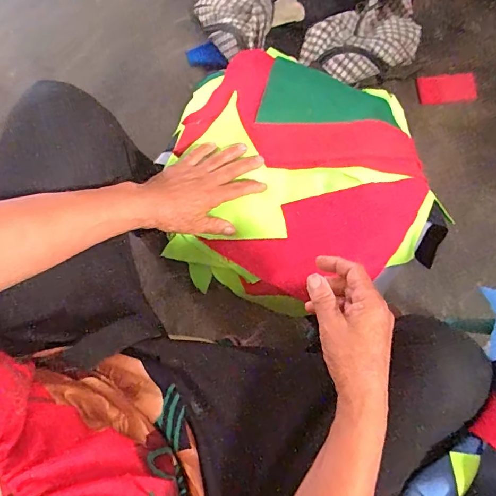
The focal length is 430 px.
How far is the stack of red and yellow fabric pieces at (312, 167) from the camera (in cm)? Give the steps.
Edges: (169, 236), (444, 236)
Real size ≈ 37.0 cm
Size in pixels = 444 − 169 = 275 px
Depth = focal length × real size / size in pixels = 430 × 37.0 / 275 = 57.9 cm
